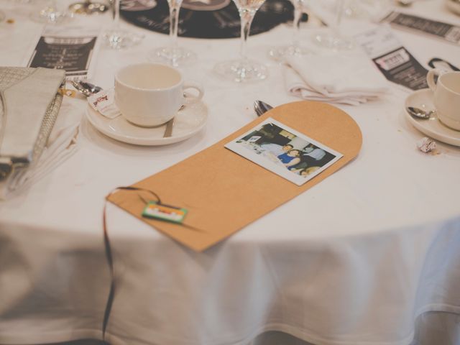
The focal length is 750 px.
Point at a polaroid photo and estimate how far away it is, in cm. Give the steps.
Location: (284, 151)
Edges: (226, 144), (334, 162)
Span in the image = √((334 - 226)² + (162 - 144)²) = 109 px
Actual span ≈ 12.6 cm
Depth = focal length × actual span / span in the image = 750 × 12.6 / 109 = 86.7 cm
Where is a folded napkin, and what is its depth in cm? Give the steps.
Location: (334, 78)
Edges: (284, 74), (387, 83)
Span in the image = √((387 - 284)² + (83 - 74)²) = 103 px
Actual span ≈ 13.9 cm
Depth = focal length × actual span / span in the image = 750 × 13.9 / 103 = 101.2 cm
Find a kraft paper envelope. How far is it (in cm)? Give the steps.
Location: (240, 178)
Edges: (145, 221), (354, 122)
Span in the image = √((354 - 145)² + (221 - 122)²) = 231 px
Actual span ≈ 24.9 cm
Depth = focal length × actual span / span in the image = 750 × 24.9 / 231 = 80.8 cm
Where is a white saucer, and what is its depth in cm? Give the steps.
Location: (151, 134)
Edges: (92, 124), (204, 124)
Span in the image = 204 - 92 = 112 px
Actual span ≈ 13.1 cm
Depth = focal length × actual span / span in the image = 750 × 13.1 / 112 = 87.7 cm
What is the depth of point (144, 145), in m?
0.859
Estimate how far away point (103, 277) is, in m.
0.776
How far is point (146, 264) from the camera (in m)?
0.750
